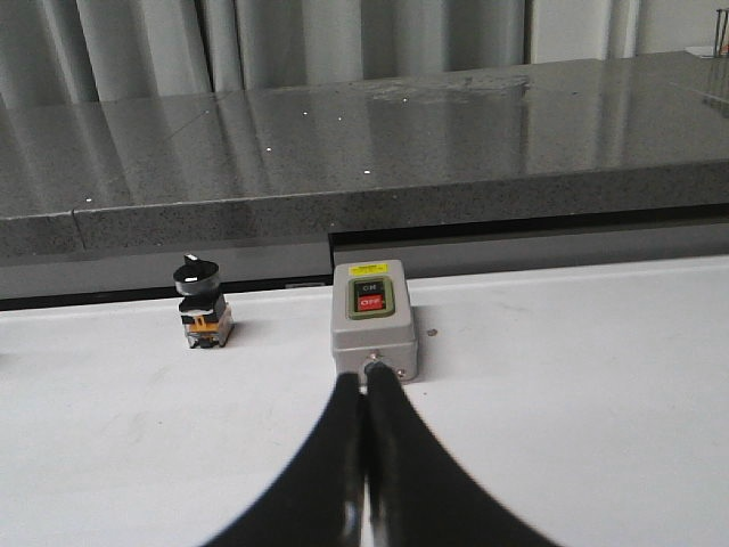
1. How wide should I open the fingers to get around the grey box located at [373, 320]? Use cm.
I'd put it at 5.8 cm.
